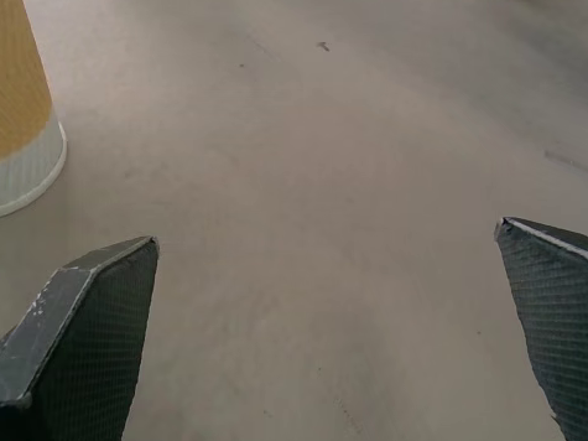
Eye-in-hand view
**i need the depth for the spot at pixel x=302, y=151
Answer in millimeters. No need to be exact. Answer in a sentence.**
The range from the camera to the spot at pixel x=302, y=151 is 192 mm.

**i need the depth for the spot at pixel x=469, y=92
Answer in millimeters. No need to be exact. Answer in a sentence.**
The range from the camera to the spot at pixel x=469, y=92 is 258 mm.

**i need the depth for the spot at pixel x=322, y=314
Answer in millimeters. No need to be exact. Answer in a sentence.**
The range from the camera to the spot at pixel x=322, y=314 is 145 mm.

